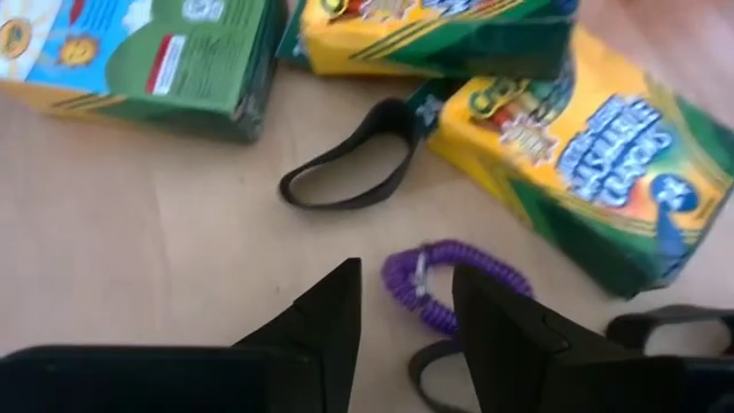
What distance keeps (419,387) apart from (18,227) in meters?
0.165

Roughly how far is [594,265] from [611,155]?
42 mm

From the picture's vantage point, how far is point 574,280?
0.150 metres

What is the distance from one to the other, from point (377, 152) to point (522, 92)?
2.43 inches

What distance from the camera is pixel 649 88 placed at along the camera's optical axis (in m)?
0.144

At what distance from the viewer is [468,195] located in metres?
0.158

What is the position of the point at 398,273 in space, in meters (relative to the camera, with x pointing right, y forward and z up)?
(0.011, 0.140, -0.024)

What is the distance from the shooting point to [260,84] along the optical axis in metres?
0.151

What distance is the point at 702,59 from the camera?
18.3 cm

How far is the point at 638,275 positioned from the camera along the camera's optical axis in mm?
127

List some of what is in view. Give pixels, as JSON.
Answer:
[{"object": "purple ring", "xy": [442, 281]}]

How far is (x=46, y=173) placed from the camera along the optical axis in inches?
5.90

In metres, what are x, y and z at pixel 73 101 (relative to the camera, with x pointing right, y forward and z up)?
(-0.111, 0.137, 0.040)

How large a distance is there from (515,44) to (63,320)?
187mm

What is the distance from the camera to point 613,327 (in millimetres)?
142
